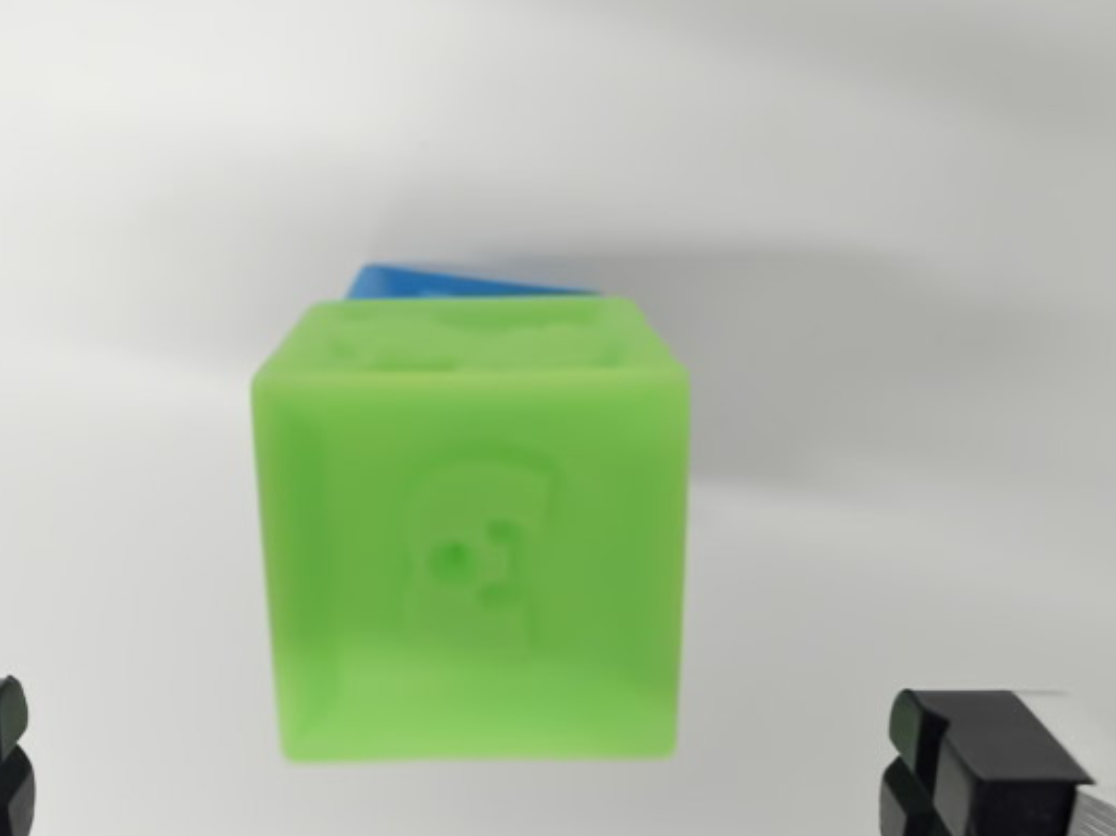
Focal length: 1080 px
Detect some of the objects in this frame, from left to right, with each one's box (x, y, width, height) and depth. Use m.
green cube block: [252, 297, 436, 464]; 0.139 m
blue block: [346, 265, 242, 34]; 0.225 m

